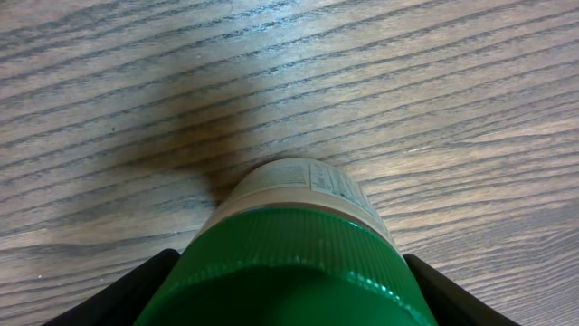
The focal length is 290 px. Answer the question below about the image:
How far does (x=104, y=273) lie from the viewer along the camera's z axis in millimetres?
131

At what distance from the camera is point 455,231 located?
166 mm

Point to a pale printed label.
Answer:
(330, 186)

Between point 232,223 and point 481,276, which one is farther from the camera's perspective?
point 481,276

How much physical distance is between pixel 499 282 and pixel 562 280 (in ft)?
0.168

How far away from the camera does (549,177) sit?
0.171 meters

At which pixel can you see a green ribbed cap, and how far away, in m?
(289, 254), 0.061 m

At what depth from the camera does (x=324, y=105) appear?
5.24 inches

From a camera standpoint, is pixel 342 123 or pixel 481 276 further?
pixel 481 276

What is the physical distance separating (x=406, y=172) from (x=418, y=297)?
0.093 m

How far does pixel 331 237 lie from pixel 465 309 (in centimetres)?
3.2

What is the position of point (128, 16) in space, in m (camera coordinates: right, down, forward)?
(-0.061, -0.055, 0.109)

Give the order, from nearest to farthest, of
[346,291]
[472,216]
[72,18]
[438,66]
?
[346,291], [72,18], [438,66], [472,216]

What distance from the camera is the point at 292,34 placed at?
12.3 cm

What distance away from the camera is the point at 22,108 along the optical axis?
109 millimetres

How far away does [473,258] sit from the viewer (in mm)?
174

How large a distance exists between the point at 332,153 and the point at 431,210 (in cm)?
6.7

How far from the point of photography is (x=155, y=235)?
13.1 cm

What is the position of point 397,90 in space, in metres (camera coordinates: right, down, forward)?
(0.051, -0.035, 0.139)
